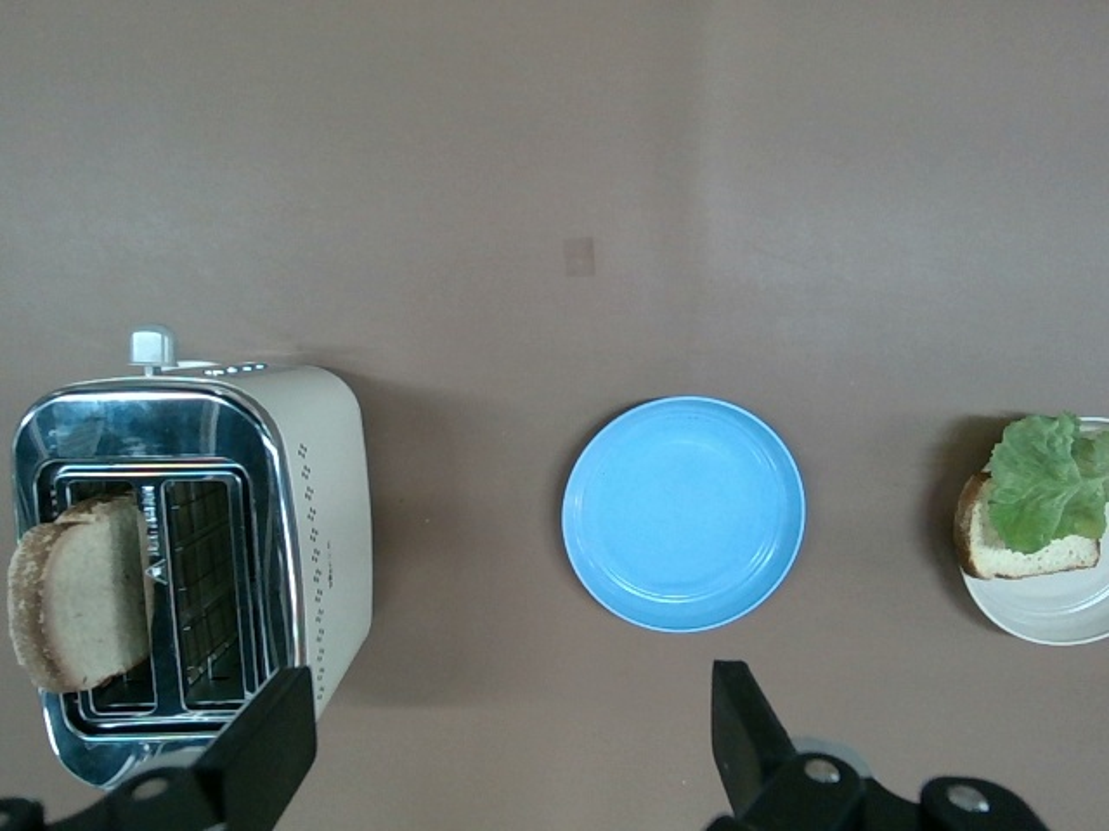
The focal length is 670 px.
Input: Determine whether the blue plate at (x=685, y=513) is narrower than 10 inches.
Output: Yep
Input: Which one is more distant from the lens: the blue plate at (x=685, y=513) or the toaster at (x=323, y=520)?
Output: blue plate
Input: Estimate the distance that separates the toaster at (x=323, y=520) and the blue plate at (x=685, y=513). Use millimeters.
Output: 288
